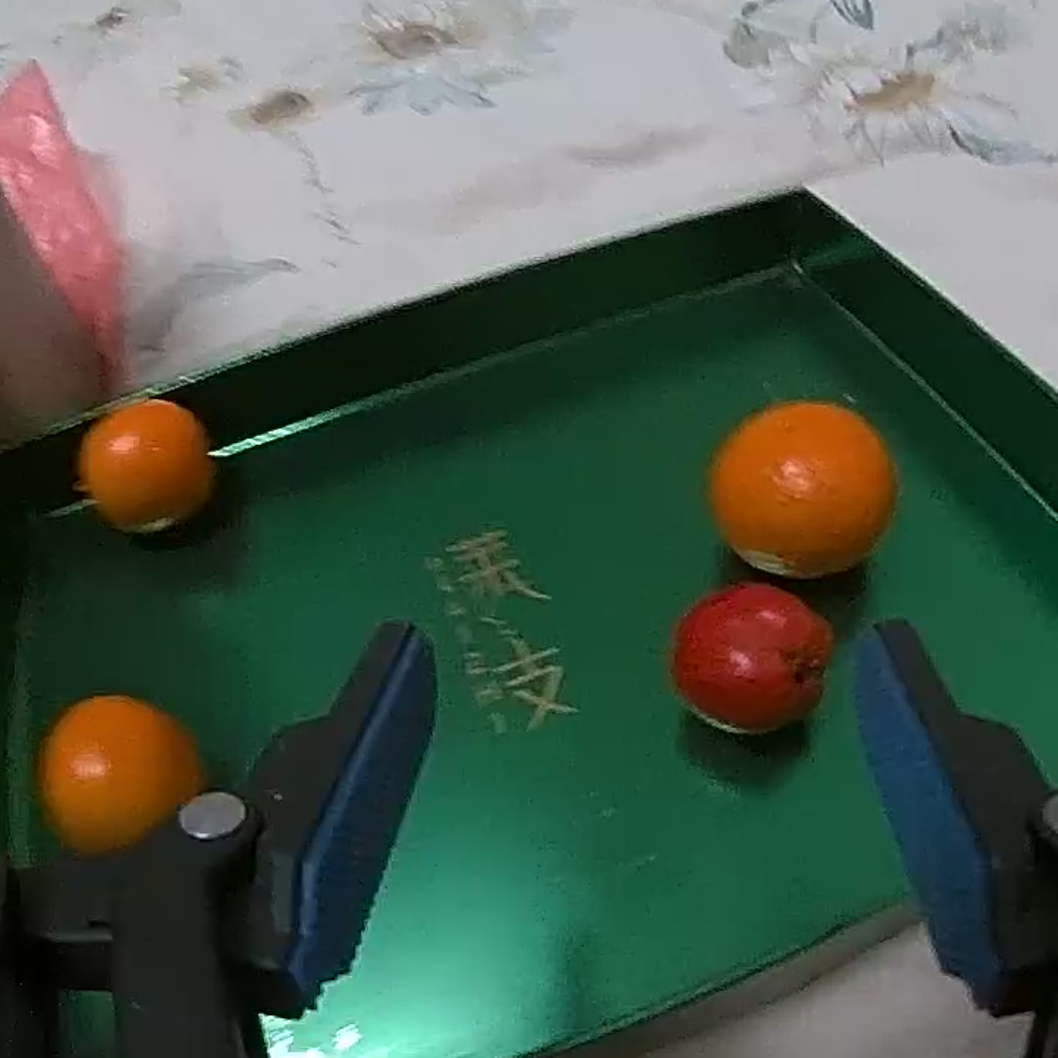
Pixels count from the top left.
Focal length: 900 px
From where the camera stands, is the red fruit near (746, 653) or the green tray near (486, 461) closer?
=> red fruit
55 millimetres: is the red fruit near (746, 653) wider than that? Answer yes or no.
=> no
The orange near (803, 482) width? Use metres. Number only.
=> 0.044
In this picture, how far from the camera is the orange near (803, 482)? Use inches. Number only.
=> 8.0
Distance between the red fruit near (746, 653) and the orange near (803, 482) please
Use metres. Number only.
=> 0.045
